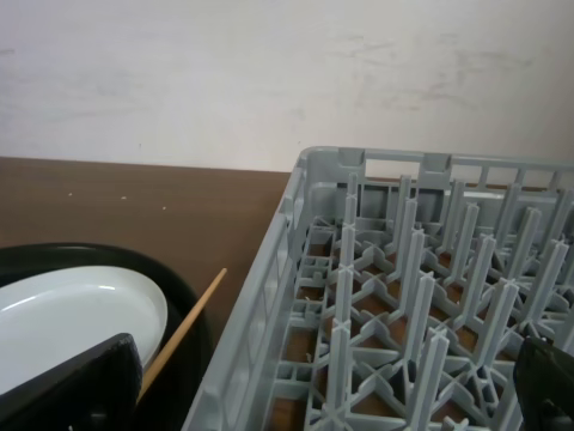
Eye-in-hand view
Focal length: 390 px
[request] How far into the scene is pixel (196, 90), counting from the camera? Tell me briefly.
[reply] In this image, the depth of pixel (196, 90) is roughly 23.4 inches.
[request] Distance from pixel (5, 328) to pixel (272, 365)? Tell me briefly.
[reply] The distance separating pixel (272, 365) and pixel (5, 328) is roughly 9.2 inches.
[request] Checking: how far is pixel (26, 177) from my camera right now? Tell me briefly.
[reply] Along the camera's viewing axis, pixel (26, 177) is 24.8 inches out.
